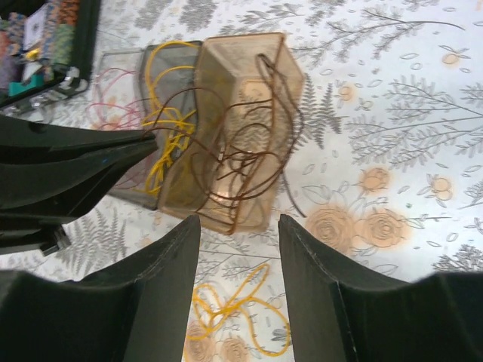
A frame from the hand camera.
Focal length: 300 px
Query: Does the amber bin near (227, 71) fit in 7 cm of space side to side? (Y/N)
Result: N.
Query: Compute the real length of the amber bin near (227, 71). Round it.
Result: Somewhere around 16 cm.
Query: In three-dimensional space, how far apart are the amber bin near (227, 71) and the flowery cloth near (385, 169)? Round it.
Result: approx 18 cm
